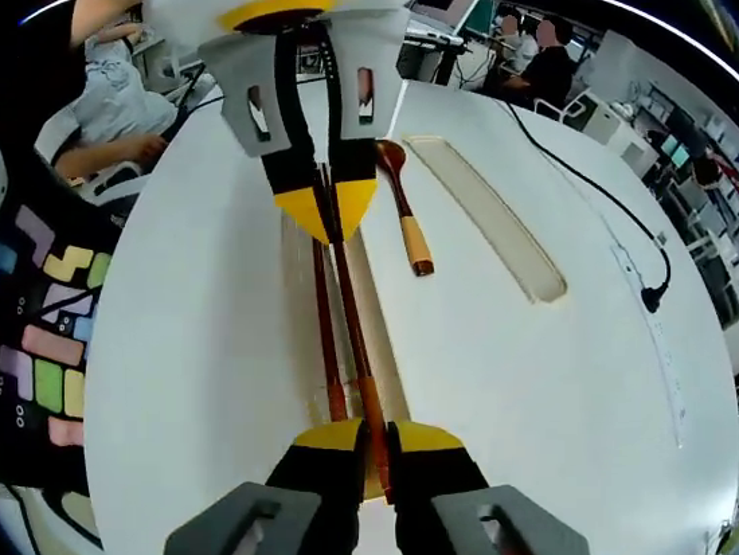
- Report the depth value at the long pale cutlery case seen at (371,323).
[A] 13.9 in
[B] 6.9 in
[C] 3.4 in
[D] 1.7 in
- B
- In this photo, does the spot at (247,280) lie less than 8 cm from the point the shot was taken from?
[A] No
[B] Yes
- A
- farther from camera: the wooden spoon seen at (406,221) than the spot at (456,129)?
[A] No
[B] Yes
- A
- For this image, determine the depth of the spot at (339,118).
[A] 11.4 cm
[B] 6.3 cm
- A
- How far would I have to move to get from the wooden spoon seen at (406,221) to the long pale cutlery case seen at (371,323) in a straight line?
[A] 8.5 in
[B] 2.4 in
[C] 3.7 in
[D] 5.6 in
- C
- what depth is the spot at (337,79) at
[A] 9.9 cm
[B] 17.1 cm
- A
